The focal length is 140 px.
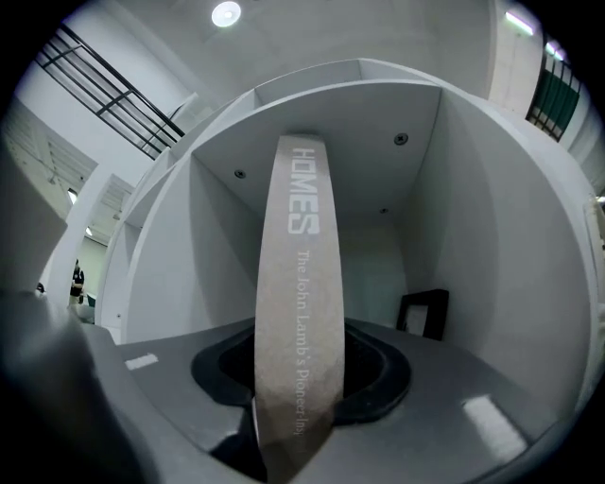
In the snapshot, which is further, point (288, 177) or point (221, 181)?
point (221, 181)

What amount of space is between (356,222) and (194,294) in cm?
27.5

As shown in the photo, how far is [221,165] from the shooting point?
153 mm

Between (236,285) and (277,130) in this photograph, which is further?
(236,285)

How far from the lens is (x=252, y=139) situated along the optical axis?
0.417ft

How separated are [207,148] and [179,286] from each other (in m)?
0.154

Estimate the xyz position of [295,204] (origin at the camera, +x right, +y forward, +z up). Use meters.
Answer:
(-0.005, 0.086, 0.023)

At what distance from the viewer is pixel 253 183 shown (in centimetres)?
18.4

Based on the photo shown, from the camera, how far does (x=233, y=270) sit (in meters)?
0.186

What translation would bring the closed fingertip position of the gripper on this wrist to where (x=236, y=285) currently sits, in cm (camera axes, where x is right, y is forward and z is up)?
(-8.7, 8.2, -0.8)

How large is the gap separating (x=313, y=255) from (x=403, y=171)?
171 millimetres

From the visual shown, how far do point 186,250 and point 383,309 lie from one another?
0.296m

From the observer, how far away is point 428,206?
134mm

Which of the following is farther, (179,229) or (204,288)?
(204,288)

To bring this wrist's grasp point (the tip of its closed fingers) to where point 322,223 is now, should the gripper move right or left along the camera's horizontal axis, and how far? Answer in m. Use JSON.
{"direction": "right", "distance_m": 0.019}

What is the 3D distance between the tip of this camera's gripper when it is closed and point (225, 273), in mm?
117

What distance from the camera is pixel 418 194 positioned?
154mm

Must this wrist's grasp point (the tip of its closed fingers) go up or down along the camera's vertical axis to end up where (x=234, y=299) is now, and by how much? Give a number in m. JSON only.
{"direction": "down", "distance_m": 0.026}

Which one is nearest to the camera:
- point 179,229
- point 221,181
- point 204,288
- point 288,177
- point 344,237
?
point 288,177

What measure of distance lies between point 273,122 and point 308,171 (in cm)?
7.4

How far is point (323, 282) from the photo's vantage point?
3.08 inches

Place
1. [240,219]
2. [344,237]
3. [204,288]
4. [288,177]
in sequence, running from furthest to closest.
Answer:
[344,237]
[240,219]
[204,288]
[288,177]

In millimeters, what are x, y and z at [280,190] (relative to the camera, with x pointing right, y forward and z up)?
(-15, 90, 34)

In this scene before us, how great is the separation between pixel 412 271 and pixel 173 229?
0.319 metres

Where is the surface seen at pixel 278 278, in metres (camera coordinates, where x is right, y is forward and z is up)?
(-0.014, 0.078, -0.020)

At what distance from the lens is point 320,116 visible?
107 mm

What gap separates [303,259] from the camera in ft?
0.270
